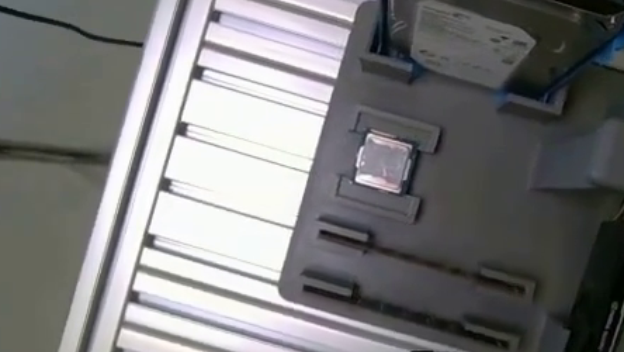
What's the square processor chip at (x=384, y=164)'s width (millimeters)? around 36mm
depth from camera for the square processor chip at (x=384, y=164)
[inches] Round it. around 14in
